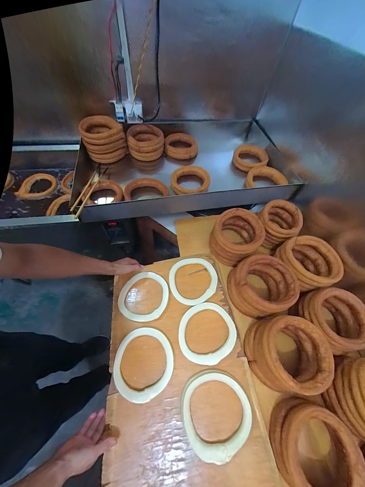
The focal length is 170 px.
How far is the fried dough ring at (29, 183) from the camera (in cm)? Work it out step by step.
Edge pixels: (16, 191), (55, 188)
Actual size ≈ 22.6 cm
Apparent size = √((55 − 16)² + (191 − 188)²) = 39 px
Distance from the camera = focal length × actual size / apparent size = 170 × 22.6 / 39 = 98.5 cm
